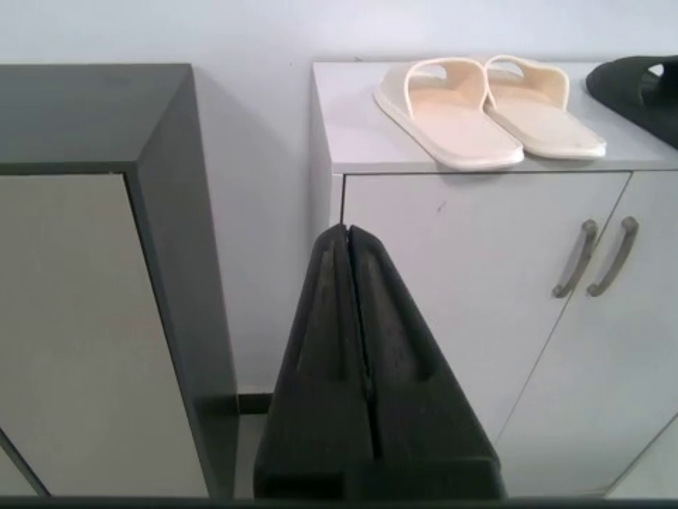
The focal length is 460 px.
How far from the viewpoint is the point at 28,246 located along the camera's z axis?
0.376 meters

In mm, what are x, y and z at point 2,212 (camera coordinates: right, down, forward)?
(-275, -34, 357)

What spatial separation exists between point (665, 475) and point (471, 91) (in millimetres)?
900

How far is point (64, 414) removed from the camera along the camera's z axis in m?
0.506

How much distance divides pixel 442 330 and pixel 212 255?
1.145 feet

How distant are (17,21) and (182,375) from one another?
1.386 ft

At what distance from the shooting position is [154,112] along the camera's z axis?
418mm

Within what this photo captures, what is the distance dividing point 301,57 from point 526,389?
473mm

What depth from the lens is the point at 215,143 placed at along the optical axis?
58.0cm

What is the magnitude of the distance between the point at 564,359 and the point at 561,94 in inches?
11.39

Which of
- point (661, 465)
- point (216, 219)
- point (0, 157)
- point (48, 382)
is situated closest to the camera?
point (0, 157)

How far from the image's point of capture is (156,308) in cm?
43.1

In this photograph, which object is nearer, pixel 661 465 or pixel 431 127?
pixel 431 127

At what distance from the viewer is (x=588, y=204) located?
38.9cm

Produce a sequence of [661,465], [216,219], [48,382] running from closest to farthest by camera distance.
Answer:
1. [48,382]
2. [216,219]
3. [661,465]

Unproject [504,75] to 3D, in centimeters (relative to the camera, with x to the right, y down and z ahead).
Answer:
(16.0, -17.3, 45.5)

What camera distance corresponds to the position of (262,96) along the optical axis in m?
0.549

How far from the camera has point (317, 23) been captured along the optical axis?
505 mm

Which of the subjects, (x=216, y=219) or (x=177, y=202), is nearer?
(x=177, y=202)

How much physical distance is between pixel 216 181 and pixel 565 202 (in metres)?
0.421

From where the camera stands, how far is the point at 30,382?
1.548ft

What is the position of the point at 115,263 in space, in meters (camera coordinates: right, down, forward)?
(-0.197, 0.008, 0.393)
